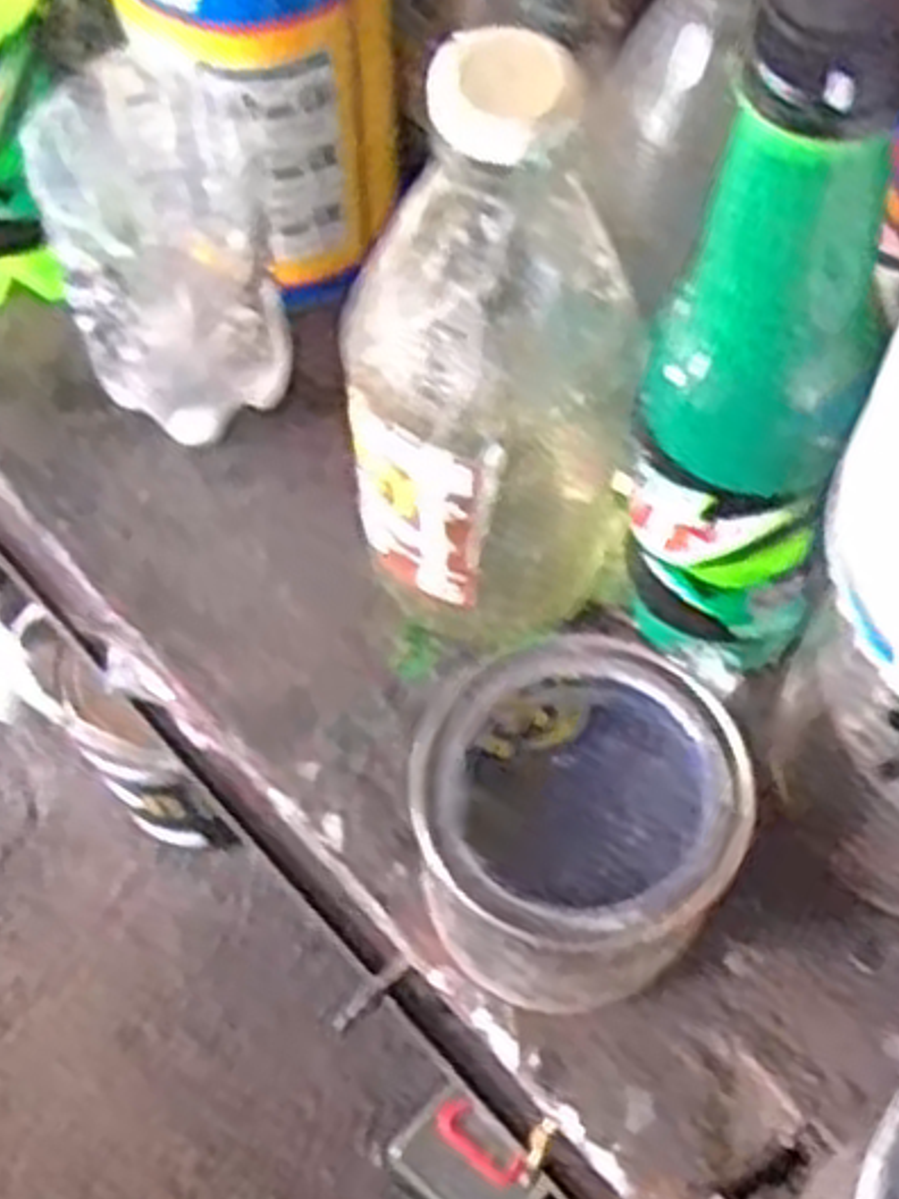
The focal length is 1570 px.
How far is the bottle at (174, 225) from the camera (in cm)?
42.8
